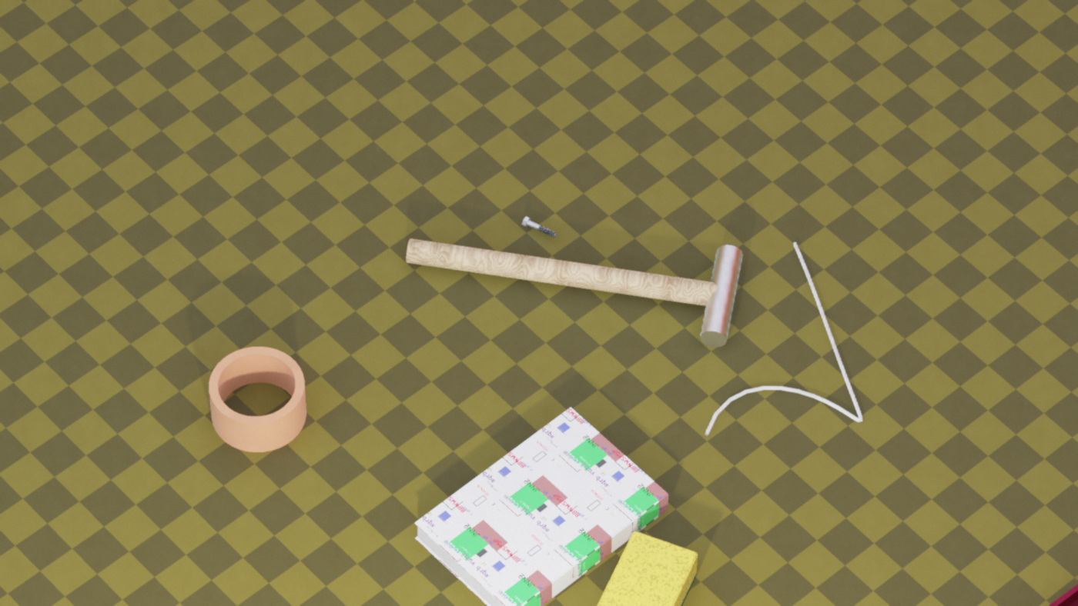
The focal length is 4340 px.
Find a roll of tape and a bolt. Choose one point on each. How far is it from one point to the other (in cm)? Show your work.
Roll of tape: at (256, 371), depth ≈ 429.3 cm
Bolt: at (537, 227), depth ≈ 441.9 cm
Offset in the image plane ≈ 31.4 cm
Depth offset = 441.9 - 429.3 = 12.6 cm
Distance = sqrt(offset in the image plane^2 + depth offset^2) = sqrt(31.4^2 + 12.6^2) = 33.8 cm
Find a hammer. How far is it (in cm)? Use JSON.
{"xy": [601, 278], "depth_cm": 435.9}
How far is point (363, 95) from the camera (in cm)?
453.1
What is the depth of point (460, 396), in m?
4.30
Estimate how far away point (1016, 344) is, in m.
4.34
